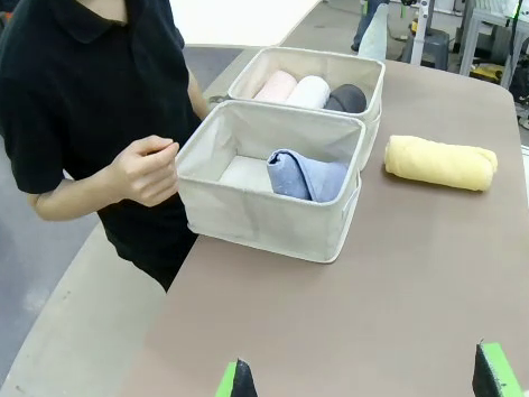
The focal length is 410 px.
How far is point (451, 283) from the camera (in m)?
0.65
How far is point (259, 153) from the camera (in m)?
0.80
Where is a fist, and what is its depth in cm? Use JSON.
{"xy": [141, 174], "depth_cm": 53.4}
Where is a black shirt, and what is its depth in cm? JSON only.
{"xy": [84, 84], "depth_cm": 52.2}
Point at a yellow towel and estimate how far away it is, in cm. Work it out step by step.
Location: (416, 158)
Edge pixels: (437, 183), (444, 144)
Apparent size = sqrt((444 - 437)^2 + (183 - 144)^2) = 40 px
Actual size ≈ 7.7 cm
Distance from the camera = focal length * actual size / apparent size = 410 * 7.7 / 40 = 78.9 cm
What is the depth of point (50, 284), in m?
1.61
